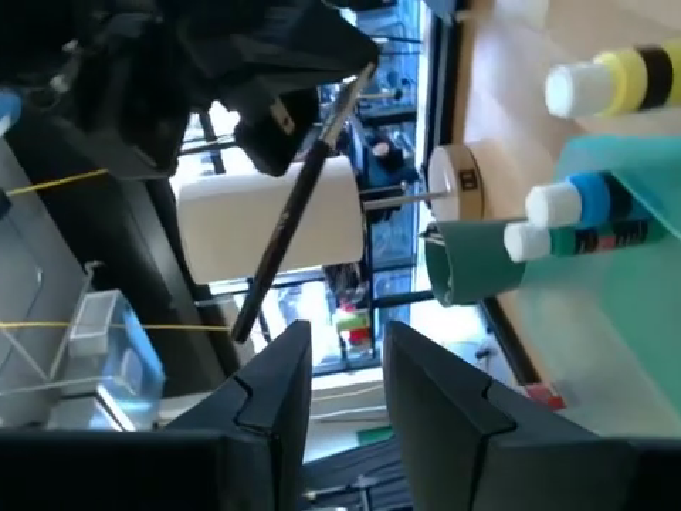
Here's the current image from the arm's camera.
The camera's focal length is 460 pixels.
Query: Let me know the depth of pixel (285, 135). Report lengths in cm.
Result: That's 28.9 cm.
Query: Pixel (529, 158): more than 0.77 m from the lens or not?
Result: no
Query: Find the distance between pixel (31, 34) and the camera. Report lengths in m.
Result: Roughly 0.213 m.
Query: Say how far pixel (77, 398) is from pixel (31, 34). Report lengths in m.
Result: Around 3.528 m.
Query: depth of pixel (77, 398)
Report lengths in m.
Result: Depth: 3.083 m.
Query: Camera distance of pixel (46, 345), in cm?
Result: 313.8 cm, roughly.
